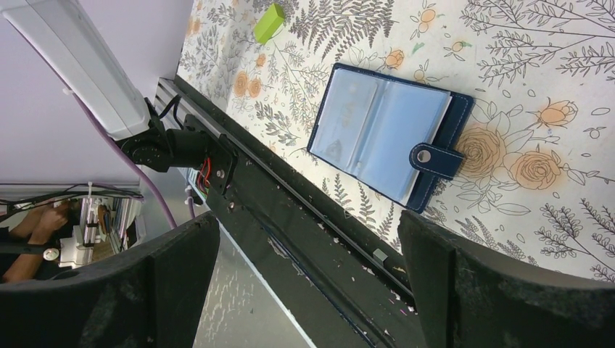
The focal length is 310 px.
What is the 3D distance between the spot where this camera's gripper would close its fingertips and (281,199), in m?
0.257

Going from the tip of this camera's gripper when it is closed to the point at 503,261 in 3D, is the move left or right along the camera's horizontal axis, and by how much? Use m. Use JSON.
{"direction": "right", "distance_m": 0.053}

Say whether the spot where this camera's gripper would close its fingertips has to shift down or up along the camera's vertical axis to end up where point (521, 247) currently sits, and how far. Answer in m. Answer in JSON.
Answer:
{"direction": "down", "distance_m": 0.031}

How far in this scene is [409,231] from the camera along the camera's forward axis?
132 mm

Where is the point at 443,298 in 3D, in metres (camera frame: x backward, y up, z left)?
(-0.099, -0.038, -0.042)

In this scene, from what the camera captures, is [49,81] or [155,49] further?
[155,49]

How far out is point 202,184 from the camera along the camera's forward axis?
552 mm

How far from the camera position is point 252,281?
438 mm

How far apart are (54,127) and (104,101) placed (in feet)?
1.366

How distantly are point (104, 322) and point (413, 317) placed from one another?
0.262 m

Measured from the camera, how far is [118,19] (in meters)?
0.630

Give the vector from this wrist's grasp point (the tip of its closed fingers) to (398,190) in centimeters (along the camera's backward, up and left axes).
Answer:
(-11.4, 0.8, -7.5)

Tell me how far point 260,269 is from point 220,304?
136mm

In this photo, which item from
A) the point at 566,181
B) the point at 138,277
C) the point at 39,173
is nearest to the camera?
the point at 138,277

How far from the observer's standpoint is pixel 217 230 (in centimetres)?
14.5

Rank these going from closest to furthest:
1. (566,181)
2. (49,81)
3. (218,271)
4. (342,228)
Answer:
1. (566,181)
2. (342,228)
3. (218,271)
4. (49,81)

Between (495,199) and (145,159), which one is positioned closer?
(495,199)

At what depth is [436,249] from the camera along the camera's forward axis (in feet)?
0.338

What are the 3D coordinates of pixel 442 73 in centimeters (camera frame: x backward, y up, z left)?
(-26.1, 8.7, -11.1)

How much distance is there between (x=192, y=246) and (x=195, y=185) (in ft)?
1.616

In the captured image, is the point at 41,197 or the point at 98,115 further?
the point at 41,197

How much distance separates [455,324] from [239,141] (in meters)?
0.430

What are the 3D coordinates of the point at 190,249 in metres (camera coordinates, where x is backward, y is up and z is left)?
(-0.113, -0.026, 0.043)

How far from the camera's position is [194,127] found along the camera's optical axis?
569mm

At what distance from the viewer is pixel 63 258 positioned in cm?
120.3

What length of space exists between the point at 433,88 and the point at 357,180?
0.112 m

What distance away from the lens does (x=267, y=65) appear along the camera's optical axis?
0.434m
